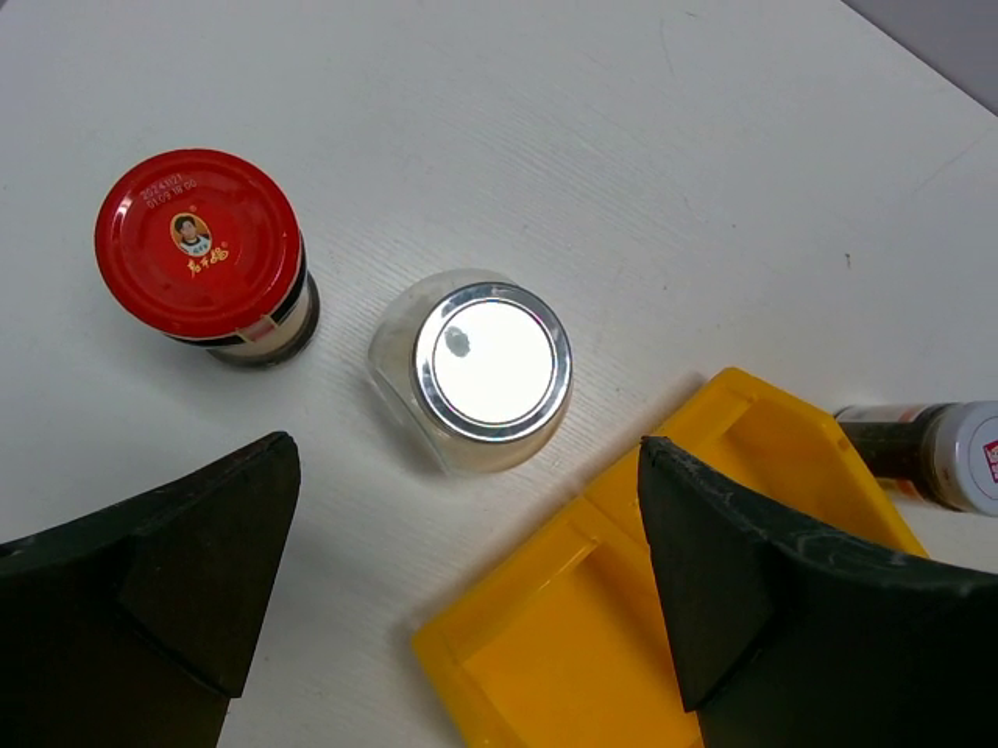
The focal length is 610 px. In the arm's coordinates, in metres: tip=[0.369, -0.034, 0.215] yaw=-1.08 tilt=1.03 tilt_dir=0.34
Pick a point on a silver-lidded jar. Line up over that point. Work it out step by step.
Silver-lidded jar: pixel (470, 354)
Spot straight below the gripper: (389, 453)
Gap right in the picture ≈ 0.023 m
Gap up in the picture ≈ 0.040 m
Picture right, in the arm's axes = (cos(yaw), sin(yaw)) = (cos(-1.08), sin(-1.08)) = (0.471, -0.882)
Picture up, in the arm's axes = (-sin(yaw), cos(yaw)) = (0.882, 0.471)
Move = gap right × picture right + gap up × picture up = 0.023 × (0.471, -0.882) + 0.040 × (0.882, 0.471) = (0.046, -0.001) m
New position = tip + move = (0.369, -0.034) + (0.046, -0.001) = (0.415, -0.035) m
Distance to move = √(0.046² + (-0.001)²) = 0.046 m
Lined up before the move (within 0.02 m)? 0.046 ≥ 0.02, so no
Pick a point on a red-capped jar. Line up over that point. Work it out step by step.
Red-capped jar: pixel (198, 245)
Spot straight below the gripper: (389, 453)
Gap right in the picture ≈ -0.078 m
Gap up in the picture ≈ 0.068 m
Picture right, in the arm's axes = (cos(yaw), sin(yaw)) = (cos(-1.08), sin(-1.08)) = (0.471, -0.882)
Picture up, in the arm's axes = (-sin(yaw), cos(yaw)) = (0.882, 0.471)
Move = gap right × picture right + gap up × picture up = -0.078 × (0.471, -0.882) + 0.068 × (0.882, 0.471) = (0.023, 0.101) m
New position = tip + move = (0.369, -0.034) + (0.023, 0.101) = (0.392, 0.067) m
Distance to move = √(0.023² + 0.101²) = 0.104 m
Lined up before the move (within 0.02 m)? 0.104 ≥ 0.02, so no
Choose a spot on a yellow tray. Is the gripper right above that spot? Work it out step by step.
Yellow tray: pixel (552, 655)
Spot straight below the gripper: (389, 453)
Gap right in the picture ≈ 0.096 m
Gap up in the picture ≈ -0.116 m
Picture right, in the arm's axes = (cos(yaw), sin(yaw)) = (cos(-1.08), sin(-1.08)) = (0.471, -0.882)
Picture up, in the arm's axes = (-sin(yaw), cos(yaw)) = (0.882, 0.471)
Move = gap right × picture right + gap up × picture up = 0.096 × (0.471, -0.882) + (-0.116) × (0.882, 0.471) = (-0.057, -0.139) m
New position = tip + move = (0.369, -0.034) + (-0.057, -0.139) = (0.312, -0.173) m
Distance to move = √((-0.057)² + (-0.139)²) = 0.150 m
Lined up (within 0.02 m)? 0.150 ≥ 0.02, so no
